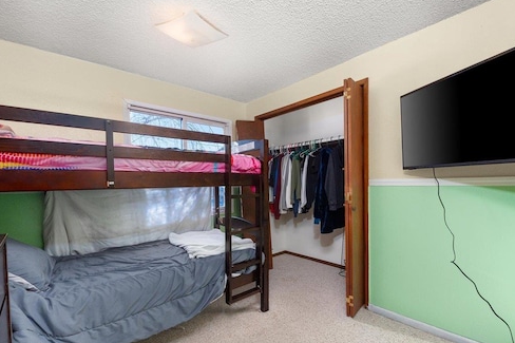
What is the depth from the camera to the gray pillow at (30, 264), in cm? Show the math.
Edge pixels: (7, 238), (46, 289)
Actual size across the line of sight ≈ 35.6 cm
Apparent size = √((46 - 7)² + (289 - 238)²) = 64 px
Focal length ≈ 250 px
Distance = focal length × actual size / apparent size = 250 × 35.6 / 64 = 139.1 cm
